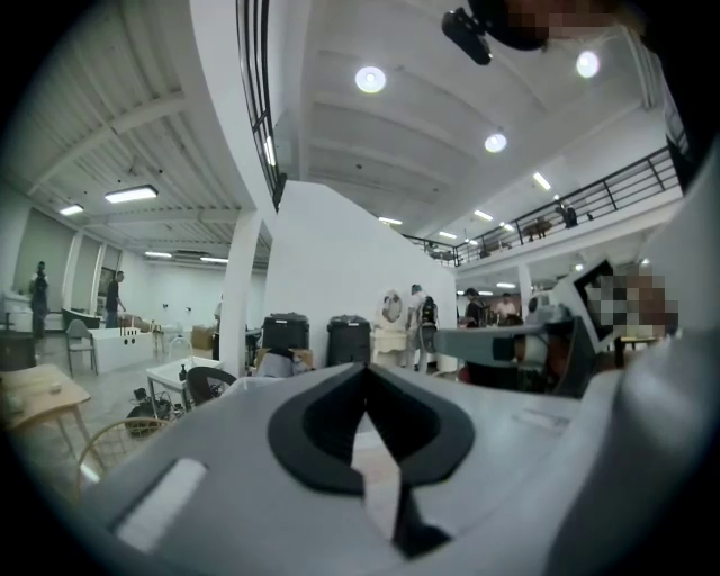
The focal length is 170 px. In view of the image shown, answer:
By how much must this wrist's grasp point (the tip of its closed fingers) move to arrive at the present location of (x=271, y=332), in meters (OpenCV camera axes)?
(-1.089, 0.561, 1.746)

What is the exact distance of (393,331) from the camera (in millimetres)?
2987

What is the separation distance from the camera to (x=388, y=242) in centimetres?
339.2

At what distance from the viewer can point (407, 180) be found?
18.717 feet

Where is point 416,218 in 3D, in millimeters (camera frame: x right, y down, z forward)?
(2725, -3106, 7933)

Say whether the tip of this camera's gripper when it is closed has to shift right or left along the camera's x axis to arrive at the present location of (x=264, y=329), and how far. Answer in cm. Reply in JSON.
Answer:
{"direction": "left", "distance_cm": 117.9}

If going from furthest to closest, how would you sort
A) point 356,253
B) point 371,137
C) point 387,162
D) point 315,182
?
point 315,182
point 387,162
point 371,137
point 356,253

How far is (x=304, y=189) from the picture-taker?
120.06 inches

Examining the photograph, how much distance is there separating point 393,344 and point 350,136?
5.594 m

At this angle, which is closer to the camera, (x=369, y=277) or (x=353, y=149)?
(x=369, y=277)

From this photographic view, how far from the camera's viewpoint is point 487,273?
4.697 metres

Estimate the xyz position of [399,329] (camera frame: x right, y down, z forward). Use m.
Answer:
(0.723, 0.907, 3.115)

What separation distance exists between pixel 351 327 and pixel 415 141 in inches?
215.22

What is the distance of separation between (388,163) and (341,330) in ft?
18.402

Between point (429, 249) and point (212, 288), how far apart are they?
7.346 metres

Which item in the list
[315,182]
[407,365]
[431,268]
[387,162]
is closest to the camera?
[407,365]

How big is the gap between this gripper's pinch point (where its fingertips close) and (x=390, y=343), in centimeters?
273.2

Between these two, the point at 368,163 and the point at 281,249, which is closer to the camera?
the point at 281,249

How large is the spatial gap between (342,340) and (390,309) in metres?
1.351

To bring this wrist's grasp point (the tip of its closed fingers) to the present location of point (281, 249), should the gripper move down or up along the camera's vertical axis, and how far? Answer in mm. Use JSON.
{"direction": "up", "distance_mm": 605}

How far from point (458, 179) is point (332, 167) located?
15.127 ft

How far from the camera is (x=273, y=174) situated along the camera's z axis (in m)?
2.593

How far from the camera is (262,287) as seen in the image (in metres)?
4.784

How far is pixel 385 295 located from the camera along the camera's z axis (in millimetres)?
3153

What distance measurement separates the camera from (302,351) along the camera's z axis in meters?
1.796

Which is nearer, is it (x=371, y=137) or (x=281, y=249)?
(x=281, y=249)

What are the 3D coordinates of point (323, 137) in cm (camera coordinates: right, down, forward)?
(-115.8, -434.3, 416.8)
